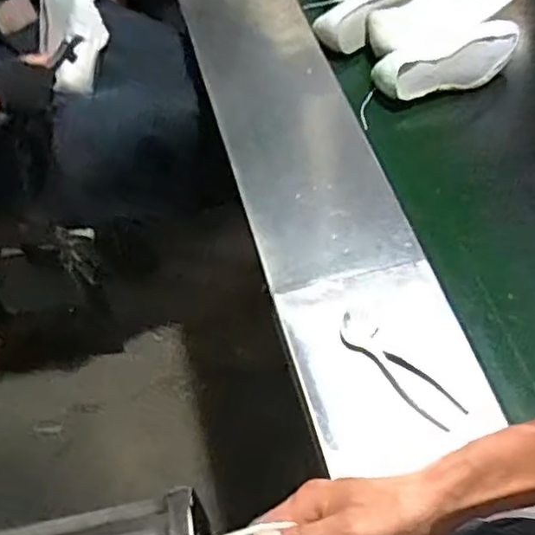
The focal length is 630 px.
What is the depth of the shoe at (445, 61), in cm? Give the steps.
Edges: (372, 83), (520, 40)
Actual size across the line of sight ≈ 27.6 cm
Size in the image = sqrt((520 - 372)^2 + (83 - 40)^2) = 154 px
Distance = focal length * actual size / size in the image = 630 * 27.6 / 154 = 112.9 cm
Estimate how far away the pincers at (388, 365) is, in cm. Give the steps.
Edges: (340, 324), (451, 428)
Actual size across the line of sight ≈ 18.9 cm
Size in the image = sqrt((451 - 340)^2 + (428 - 324)^2) = 152 px
Distance = focal length * actual size / size in the image = 630 * 18.9 / 152 = 78.3 cm
